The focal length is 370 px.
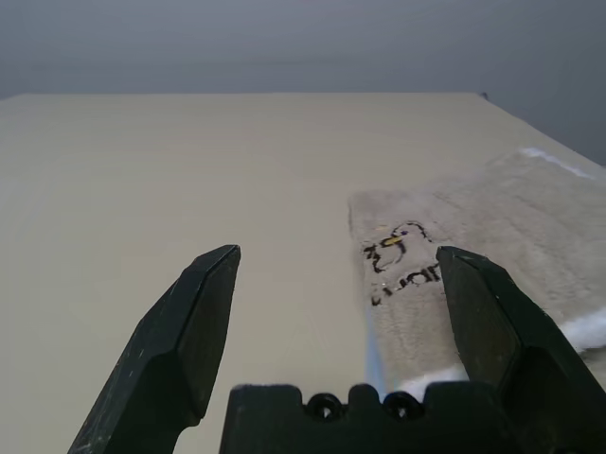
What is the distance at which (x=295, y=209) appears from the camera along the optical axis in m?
0.39

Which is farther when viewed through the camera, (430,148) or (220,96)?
(220,96)

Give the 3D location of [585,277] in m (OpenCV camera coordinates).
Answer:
(0.114, 0.020, 0.146)

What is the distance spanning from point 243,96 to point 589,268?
85.2 cm

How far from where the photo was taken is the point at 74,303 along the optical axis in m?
0.26

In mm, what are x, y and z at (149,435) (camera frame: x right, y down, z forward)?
(-30, 42, 74)

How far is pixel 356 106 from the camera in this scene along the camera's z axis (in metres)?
0.79

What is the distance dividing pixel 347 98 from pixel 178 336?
2.790 feet

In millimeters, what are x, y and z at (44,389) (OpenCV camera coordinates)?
(-139, 88, 201)

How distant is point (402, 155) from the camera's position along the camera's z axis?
0.53m

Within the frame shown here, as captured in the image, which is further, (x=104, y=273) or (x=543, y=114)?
(x=543, y=114)

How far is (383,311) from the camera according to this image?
0.16m

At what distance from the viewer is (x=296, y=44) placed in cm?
80.2

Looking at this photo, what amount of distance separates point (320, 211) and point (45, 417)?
0.905 feet

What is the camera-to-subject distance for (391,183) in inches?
17.64

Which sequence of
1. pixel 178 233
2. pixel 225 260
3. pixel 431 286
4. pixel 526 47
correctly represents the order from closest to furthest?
pixel 225 260 < pixel 431 286 < pixel 178 233 < pixel 526 47

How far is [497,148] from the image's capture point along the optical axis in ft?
1.84

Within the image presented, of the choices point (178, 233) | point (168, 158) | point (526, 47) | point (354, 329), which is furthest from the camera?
point (526, 47)

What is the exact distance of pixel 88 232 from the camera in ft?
1.16

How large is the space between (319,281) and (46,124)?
2.250 feet

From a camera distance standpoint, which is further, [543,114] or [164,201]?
[543,114]

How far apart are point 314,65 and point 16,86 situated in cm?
68.9

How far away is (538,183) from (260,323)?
0.19 metres
